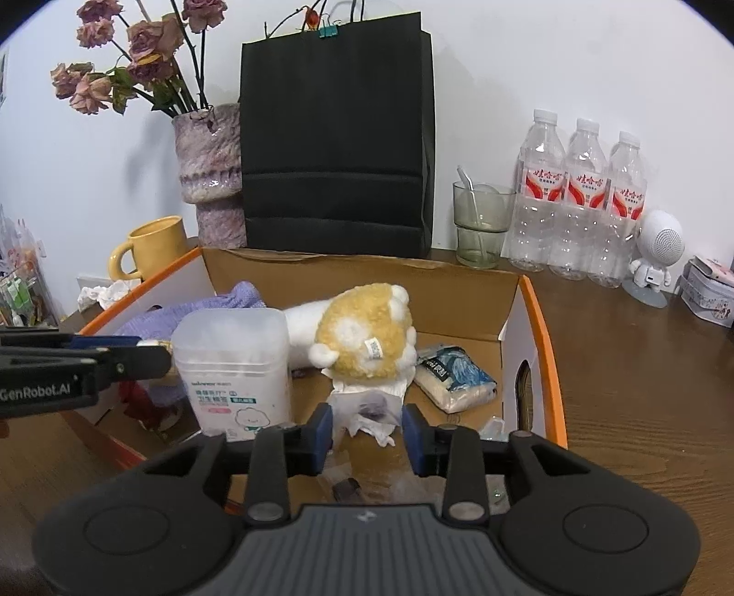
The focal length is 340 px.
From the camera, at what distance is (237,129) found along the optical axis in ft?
1.376

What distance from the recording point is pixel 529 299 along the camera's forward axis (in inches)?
8.98

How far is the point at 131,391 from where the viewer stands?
19.8cm

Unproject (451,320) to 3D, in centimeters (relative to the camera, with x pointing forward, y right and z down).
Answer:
(30.3, 7.6, -0.9)

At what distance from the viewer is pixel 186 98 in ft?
1.177

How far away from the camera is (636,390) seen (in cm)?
24.0

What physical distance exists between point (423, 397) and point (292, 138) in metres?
0.350

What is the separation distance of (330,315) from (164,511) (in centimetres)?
15.7

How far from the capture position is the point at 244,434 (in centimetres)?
19.5

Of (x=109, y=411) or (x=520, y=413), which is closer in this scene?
(x=520, y=413)

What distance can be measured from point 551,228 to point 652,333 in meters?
0.196

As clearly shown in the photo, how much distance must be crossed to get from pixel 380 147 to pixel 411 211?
0.083 metres

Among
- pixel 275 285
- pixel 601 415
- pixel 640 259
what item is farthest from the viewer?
pixel 640 259

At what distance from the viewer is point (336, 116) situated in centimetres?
34.8

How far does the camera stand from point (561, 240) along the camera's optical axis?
407 mm

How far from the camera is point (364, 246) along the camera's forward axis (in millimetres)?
425

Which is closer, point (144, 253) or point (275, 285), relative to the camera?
point (275, 285)

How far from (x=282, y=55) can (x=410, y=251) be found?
31.5 cm

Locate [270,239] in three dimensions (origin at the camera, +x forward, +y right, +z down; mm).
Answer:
(461, -138, -129)

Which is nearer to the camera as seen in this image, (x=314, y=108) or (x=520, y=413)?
(x=520, y=413)

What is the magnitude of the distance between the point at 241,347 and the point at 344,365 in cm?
5.8

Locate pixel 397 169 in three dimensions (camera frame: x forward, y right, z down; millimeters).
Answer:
(358, 34, -184)

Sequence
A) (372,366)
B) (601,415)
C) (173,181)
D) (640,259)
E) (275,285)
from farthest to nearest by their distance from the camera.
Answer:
(173,181)
(640,259)
(275,285)
(601,415)
(372,366)
